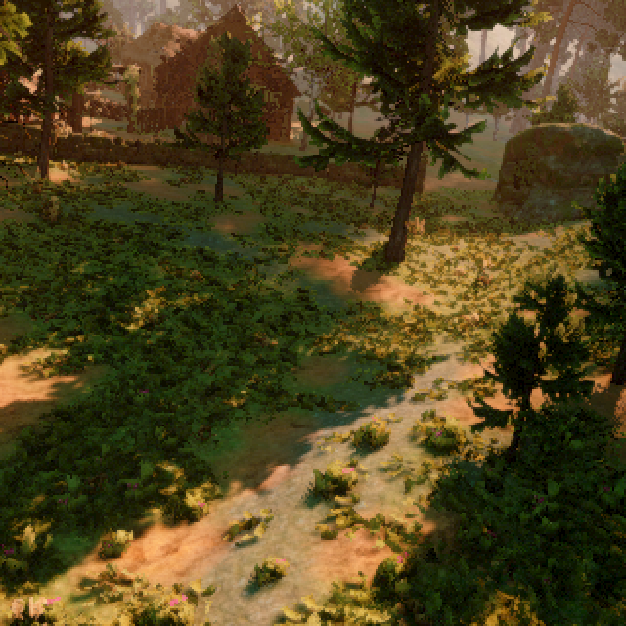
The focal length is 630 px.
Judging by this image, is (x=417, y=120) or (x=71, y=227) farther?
(x=71, y=227)

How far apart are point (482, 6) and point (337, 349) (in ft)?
36.2

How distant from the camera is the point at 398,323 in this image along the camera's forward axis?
17.6 m

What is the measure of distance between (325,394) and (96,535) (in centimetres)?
564

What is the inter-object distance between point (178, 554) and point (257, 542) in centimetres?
112

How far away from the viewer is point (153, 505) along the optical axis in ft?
36.1

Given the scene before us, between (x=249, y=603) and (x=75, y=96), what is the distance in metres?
29.9

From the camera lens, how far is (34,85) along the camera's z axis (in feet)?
165

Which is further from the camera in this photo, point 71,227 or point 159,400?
point 71,227

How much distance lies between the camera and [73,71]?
22.6 m

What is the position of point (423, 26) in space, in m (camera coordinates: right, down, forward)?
(3.44, -8.92, 18.11)

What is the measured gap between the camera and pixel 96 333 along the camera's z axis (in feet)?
51.8

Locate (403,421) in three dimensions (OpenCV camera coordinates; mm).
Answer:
(1848, 2026, 12401)

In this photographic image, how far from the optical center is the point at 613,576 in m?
8.45

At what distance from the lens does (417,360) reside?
15.5 meters

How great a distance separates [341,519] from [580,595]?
11.2 ft

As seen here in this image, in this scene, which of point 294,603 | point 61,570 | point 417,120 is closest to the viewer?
point 294,603

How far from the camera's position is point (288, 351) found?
16.2m

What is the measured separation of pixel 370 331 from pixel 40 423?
26.7ft

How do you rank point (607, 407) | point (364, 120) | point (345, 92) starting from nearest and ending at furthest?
point (607, 407), point (345, 92), point (364, 120)

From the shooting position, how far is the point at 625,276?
1315 centimetres

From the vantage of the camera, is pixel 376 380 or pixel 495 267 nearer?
pixel 376 380

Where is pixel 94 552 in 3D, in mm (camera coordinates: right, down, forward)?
(-2971, 3291, 10076)
